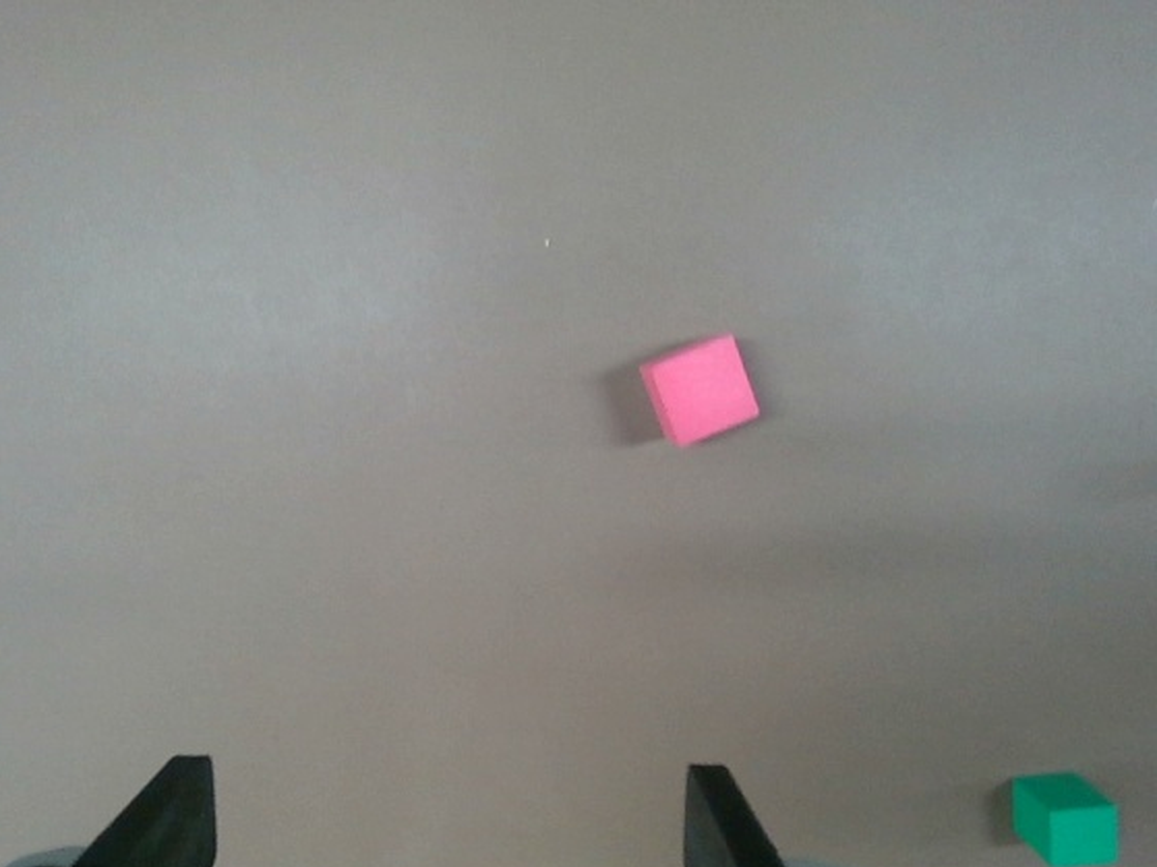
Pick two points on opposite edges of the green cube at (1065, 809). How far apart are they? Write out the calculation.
True size: about 7.0 cm
Opposite edges: (1062, 772), (1070, 865)
Size in pixels = sqrt((1070 - 1062)^2 + (865 - 772)^2) = 93 px
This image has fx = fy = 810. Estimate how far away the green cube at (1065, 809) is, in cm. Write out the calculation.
Distance = focal length * true size / size in pixels = 810 * 7.0 / 93 = 61.0 cm
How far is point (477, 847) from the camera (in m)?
0.693
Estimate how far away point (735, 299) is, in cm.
59.4
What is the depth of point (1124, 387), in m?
0.593
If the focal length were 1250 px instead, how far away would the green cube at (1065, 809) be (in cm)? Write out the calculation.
Distance = focal length * true size / size in pixels = 1250 * 7.0 / 93 = 94.1 cm
